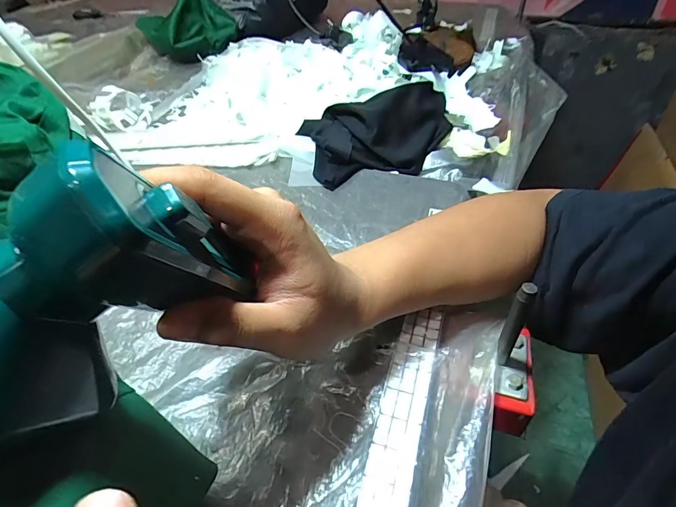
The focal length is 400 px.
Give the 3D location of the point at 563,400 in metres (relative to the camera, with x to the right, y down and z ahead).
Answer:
(0.645, 0.420, 1.133)

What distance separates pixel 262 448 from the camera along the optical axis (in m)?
0.249

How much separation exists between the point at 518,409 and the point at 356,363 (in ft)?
0.398

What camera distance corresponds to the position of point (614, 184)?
142.5cm

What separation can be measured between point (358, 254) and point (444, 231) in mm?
75

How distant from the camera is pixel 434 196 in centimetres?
44.7

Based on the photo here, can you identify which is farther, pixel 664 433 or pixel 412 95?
pixel 412 95

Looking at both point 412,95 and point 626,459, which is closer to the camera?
point 626,459

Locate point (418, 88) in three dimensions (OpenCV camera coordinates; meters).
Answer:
(0.112, -0.228, 0.548)

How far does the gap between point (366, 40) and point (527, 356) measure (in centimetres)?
53.2

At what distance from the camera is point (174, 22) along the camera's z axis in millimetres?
795

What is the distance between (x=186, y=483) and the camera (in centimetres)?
18.2

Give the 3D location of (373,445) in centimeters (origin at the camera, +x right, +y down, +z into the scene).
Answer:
(2.2, 12.1, 24.9)

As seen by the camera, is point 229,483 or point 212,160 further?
point 212,160

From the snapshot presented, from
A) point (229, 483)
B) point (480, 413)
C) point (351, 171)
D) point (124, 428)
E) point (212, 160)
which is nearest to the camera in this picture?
point (124, 428)

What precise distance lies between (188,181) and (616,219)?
0.297 m

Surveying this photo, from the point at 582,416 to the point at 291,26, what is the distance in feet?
4.147

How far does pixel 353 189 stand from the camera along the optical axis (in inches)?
18.27

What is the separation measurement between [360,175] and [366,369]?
0.265m

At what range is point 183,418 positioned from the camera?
10.47 inches

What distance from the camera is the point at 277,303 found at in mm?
190

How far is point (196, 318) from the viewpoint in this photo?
0.510ft

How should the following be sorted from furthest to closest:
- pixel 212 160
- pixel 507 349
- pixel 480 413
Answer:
pixel 212 160 → pixel 507 349 → pixel 480 413
